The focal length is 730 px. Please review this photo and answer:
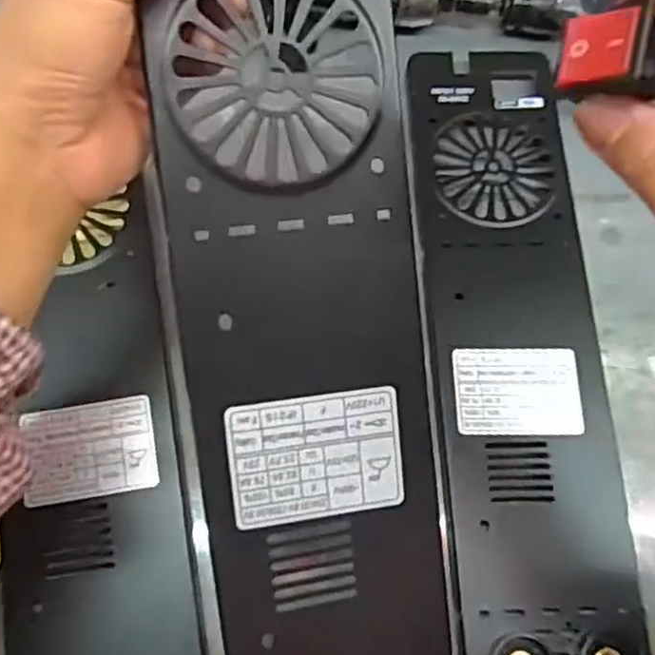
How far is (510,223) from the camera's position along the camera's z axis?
460 millimetres

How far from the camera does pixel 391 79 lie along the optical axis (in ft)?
0.935

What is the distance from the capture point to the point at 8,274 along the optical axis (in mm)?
240

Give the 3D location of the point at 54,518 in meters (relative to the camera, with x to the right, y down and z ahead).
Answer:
(-0.143, 0.100, 0.373)

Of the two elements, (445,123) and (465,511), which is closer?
(465,511)

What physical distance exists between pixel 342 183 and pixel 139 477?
198 mm

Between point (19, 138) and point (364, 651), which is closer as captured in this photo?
point (19, 138)

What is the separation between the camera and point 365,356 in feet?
0.974

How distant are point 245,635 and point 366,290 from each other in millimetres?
149

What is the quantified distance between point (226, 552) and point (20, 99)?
0.182m

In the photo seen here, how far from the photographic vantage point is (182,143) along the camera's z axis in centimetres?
27.0

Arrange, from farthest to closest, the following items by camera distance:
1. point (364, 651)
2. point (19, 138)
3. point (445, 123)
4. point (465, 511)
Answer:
1. point (445, 123)
2. point (465, 511)
3. point (364, 651)
4. point (19, 138)

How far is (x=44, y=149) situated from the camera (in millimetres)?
241

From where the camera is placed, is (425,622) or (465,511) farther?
(465,511)

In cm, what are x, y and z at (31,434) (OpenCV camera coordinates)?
(-16.0, 5.8, 38.6)

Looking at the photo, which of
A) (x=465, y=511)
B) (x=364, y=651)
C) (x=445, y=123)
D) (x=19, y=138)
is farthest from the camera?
(x=445, y=123)

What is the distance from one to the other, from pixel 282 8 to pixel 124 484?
247 millimetres

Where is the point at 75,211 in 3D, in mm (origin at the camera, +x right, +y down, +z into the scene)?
(-90, -41, 257)

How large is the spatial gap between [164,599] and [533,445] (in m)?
0.215

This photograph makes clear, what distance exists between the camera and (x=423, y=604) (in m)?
0.314

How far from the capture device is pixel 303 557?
0.297m

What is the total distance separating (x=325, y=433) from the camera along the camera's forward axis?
0.294m

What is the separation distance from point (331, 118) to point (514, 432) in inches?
8.49
